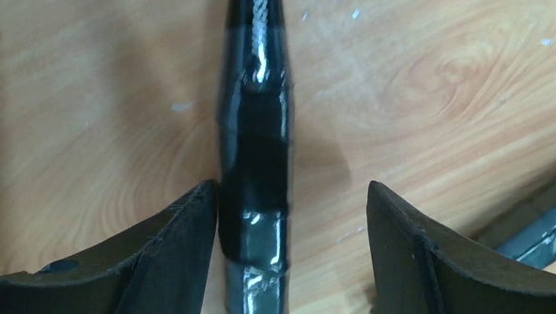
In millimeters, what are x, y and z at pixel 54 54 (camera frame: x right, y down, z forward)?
(-70, -32, 128)

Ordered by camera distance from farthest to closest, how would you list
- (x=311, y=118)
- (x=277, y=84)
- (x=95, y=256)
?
(x=311, y=118), (x=277, y=84), (x=95, y=256)

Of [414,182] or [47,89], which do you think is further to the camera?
[414,182]

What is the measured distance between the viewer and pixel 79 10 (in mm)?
124

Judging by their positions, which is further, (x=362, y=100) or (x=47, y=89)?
(x=362, y=100)

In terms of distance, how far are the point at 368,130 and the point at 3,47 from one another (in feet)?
0.411

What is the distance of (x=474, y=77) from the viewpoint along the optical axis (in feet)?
0.511

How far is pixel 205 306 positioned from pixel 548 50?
176 millimetres

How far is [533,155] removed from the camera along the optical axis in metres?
0.175

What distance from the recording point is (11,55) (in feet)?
0.413

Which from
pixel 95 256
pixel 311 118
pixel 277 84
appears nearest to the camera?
pixel 95 256

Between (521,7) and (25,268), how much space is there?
21.0 centimetres

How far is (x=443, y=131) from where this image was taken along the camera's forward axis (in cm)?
16.3

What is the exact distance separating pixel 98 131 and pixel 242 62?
59 millimetres

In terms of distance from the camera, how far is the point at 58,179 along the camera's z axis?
14.3 cm

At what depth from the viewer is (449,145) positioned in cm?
16.6

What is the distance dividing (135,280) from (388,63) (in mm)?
114

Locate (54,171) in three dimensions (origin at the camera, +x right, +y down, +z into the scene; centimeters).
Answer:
(-7.6, 0.5, 14.2)

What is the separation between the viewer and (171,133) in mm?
144

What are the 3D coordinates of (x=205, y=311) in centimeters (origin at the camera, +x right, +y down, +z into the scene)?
(-3.1, 6.6, 17.6)

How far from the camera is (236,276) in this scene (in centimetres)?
14.3

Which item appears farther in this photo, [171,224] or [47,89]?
[47,89]
